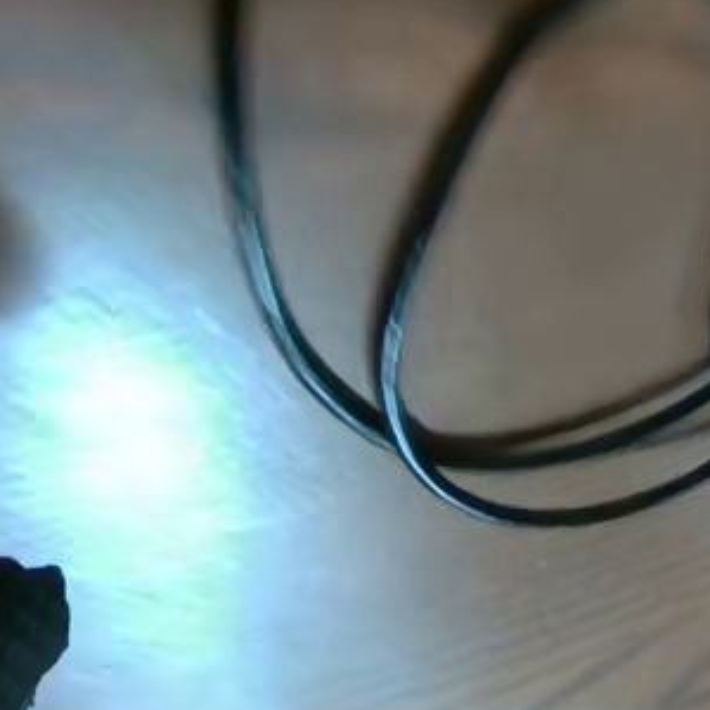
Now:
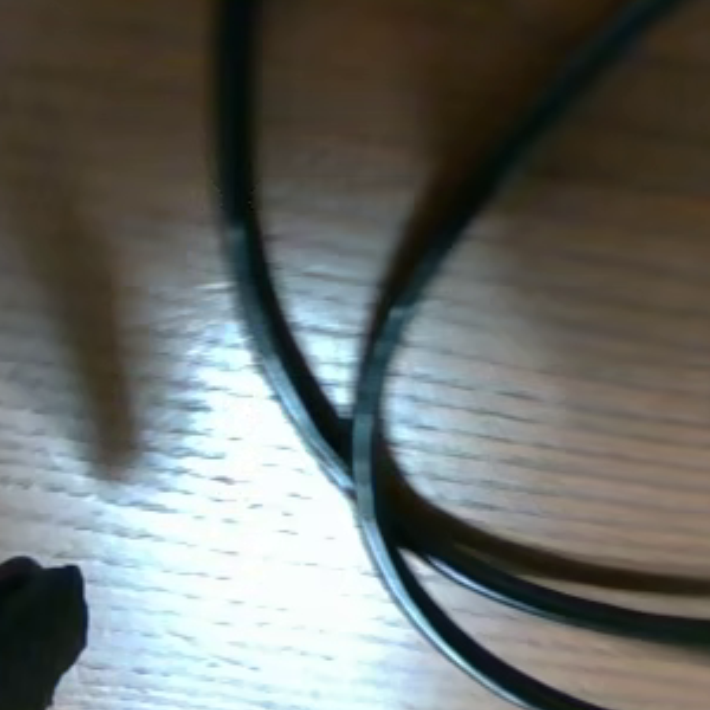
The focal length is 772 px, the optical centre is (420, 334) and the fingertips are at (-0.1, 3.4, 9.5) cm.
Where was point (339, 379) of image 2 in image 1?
[359, 377]
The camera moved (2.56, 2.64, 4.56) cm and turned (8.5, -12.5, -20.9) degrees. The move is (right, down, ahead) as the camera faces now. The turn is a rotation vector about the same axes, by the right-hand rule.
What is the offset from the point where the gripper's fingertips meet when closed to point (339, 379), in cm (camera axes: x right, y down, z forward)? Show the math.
In image 1: (359, 377)
Lens distortion: small
Corrected for the turn = (359, 377) rotated by (-8.5, 12.5, 20.9) degrees = (492, 498)
Parallax in x = 492 - 339 = 153 px
Pixels from centre = 492 - 420 = 72 px
Depth = (focal length * move right - pixels from centre * move ahead) / parallax = (772 * 2.56 - 72 * 4.56) / 153 = (1976.32 - 328.32) / 153 = 1648 / 153 = 10.8 cm
Right of the camera = (x - centre x) * depth / focal length = (339 - 420) * 10.8 / 772 = -1.1 cm
Down from the camera = (y - centre y) * depth / focal length = (379 - 334) * 10.8 / 772 = 0.6 cm
Offset = (right, down, depth) - fingertips = (-1.1, 0.6, 10.8) - (-0.1, 3.4, 9.5) = (-1.0, -2.8, 1.3) cm
Between the fingers? no
